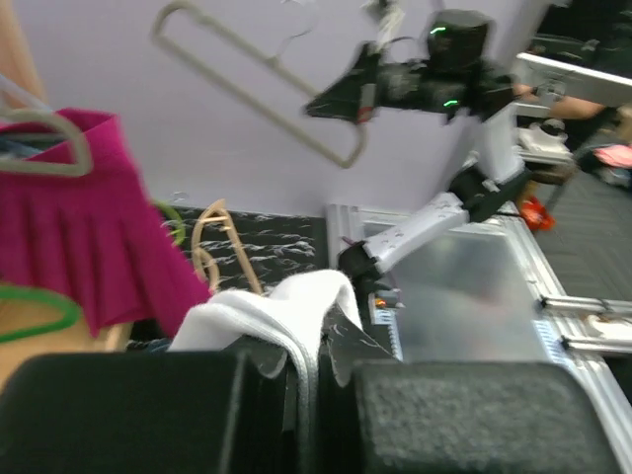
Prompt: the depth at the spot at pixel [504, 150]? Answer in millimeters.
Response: 642

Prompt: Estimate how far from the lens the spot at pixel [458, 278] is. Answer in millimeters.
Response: 943

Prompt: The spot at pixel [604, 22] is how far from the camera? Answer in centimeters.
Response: 77.7

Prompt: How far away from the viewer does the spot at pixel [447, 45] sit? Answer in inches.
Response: 17.7

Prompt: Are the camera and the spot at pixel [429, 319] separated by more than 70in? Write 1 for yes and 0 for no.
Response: 0

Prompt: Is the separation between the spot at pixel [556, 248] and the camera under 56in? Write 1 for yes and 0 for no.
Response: 0

